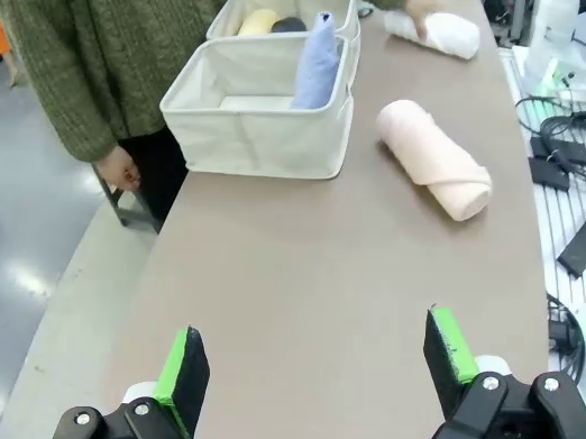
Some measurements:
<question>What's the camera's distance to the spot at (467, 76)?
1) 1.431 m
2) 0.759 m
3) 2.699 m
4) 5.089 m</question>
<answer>2) 0.759 m</answer>
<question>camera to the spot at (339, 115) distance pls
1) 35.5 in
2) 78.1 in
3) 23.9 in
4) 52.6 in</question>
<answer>3) 23.9 in</answer>
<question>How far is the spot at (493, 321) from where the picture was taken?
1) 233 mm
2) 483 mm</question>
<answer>2) 483 mm</answer>
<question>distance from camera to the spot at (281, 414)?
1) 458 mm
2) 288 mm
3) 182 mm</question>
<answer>1) 458 mm</answer>
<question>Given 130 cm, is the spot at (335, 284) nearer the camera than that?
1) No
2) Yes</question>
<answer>2) Yes</answer>
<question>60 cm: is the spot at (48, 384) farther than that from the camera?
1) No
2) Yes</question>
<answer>2) Yes</answer>
